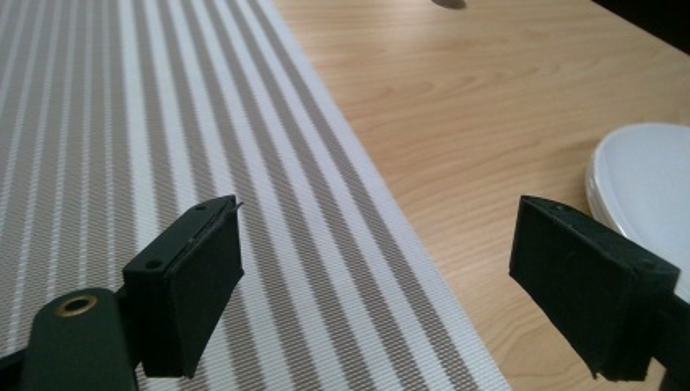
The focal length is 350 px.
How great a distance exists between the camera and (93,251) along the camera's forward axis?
181 mm

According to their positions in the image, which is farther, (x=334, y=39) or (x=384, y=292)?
(x=334, y=39)

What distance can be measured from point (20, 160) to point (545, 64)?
461 mm

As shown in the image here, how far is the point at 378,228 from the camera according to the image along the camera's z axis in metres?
0.21

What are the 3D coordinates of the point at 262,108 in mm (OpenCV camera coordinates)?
(-63, -67, 270)

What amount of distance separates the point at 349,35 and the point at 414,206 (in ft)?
0.73

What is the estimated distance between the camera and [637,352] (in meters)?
0.07

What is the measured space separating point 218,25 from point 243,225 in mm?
239

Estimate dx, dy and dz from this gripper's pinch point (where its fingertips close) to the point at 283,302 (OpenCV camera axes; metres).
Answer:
(-0.040, 0.046, 0.064)

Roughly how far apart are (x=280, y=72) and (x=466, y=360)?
0.26 metres

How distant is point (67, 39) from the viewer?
11.52 inches

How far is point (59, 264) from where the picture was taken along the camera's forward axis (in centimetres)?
17.4

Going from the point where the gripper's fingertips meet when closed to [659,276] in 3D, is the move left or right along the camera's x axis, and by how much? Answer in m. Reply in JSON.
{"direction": "right", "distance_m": 0.044}

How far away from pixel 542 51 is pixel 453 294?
1.123 feet

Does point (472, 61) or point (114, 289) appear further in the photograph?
point (472, 61)

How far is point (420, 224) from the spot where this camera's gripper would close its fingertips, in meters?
0.11

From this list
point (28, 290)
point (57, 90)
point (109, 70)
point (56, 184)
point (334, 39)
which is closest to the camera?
point (28, 290)

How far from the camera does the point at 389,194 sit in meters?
0.23

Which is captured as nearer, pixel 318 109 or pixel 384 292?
pixel 384 292

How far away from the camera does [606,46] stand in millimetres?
429

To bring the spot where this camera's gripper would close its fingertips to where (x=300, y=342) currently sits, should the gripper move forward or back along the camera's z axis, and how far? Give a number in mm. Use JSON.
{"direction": "forward", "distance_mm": 52}

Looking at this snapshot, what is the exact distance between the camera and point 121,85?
26.5 cm

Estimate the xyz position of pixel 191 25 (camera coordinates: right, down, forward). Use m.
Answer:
(-0.147, -0.162, 0.334)

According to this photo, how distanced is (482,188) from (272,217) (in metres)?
0.15

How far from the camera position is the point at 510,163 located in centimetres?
26.8

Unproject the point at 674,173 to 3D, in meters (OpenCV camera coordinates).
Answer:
(0.247, -0.017, 0.263)

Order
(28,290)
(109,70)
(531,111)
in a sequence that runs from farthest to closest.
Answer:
1. (531,111)
2. (109,70)
3. (28,290)
